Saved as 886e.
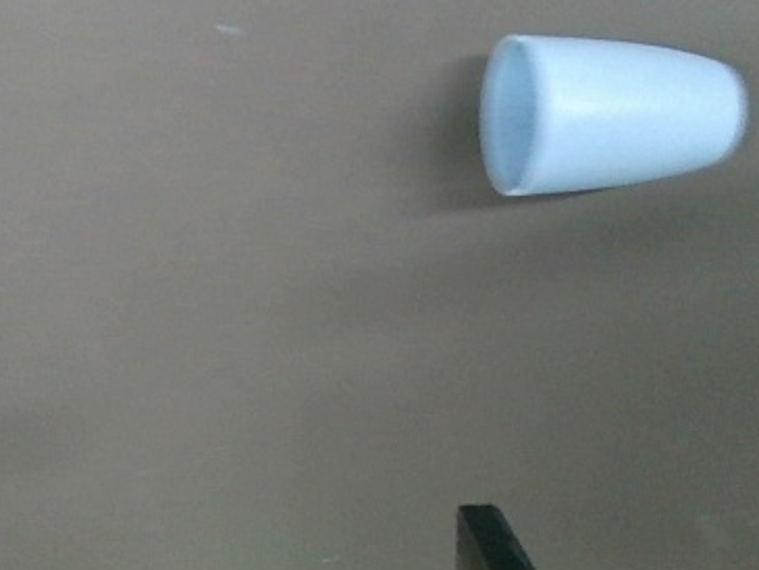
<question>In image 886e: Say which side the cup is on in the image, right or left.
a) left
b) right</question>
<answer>b)</answer>
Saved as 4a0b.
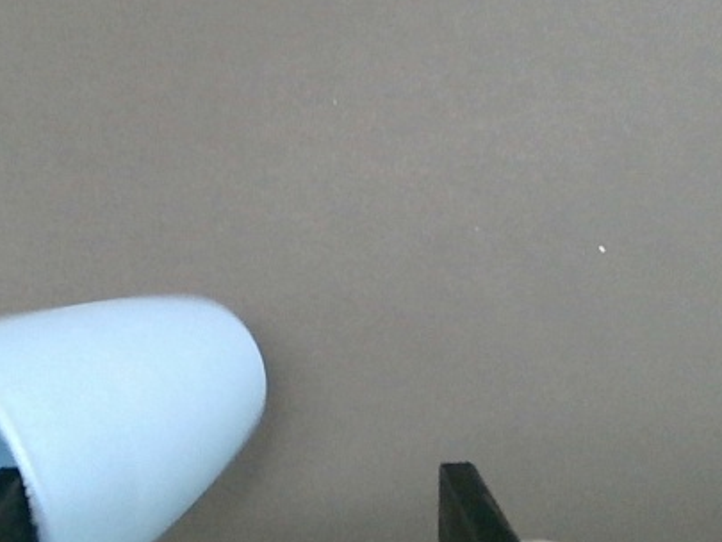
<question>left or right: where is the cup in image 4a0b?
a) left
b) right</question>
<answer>a)</answer>
